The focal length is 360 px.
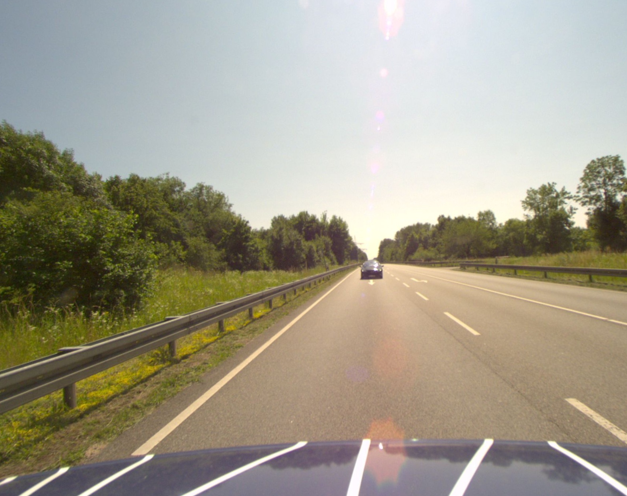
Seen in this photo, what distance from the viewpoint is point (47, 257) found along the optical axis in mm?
10486

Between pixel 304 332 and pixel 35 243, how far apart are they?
613cm

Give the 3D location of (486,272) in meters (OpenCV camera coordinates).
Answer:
(13.92, 1.93, 27.10)

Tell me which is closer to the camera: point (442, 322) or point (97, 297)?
point (442, 322)

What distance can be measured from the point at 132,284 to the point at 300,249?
3184 cm

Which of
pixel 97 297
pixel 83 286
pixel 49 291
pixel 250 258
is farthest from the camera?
pixel 250 258

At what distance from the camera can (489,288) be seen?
1587 centimetres

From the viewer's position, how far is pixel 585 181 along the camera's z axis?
37460 millimetres

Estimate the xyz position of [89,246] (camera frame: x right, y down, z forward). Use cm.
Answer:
(-499, -2, 917)

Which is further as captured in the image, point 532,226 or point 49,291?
point 532,226

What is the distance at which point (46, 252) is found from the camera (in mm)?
9307

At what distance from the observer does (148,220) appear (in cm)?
3704

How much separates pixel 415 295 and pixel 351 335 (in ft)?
24.3

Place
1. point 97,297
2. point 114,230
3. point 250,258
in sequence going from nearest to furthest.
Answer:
point 97,297 < point 114,230 < point 250,258

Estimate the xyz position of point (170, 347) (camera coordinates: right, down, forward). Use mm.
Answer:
(-1976, 1435, 5509)

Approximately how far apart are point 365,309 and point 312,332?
3.43 meters

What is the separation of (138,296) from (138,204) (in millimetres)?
29276

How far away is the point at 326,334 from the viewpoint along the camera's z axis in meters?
8.07

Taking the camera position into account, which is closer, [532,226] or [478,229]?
[478,229]

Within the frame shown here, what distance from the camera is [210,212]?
58.7 meters

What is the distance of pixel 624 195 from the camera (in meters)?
32.1

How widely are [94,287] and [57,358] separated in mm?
3387

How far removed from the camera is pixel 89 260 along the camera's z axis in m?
9.97
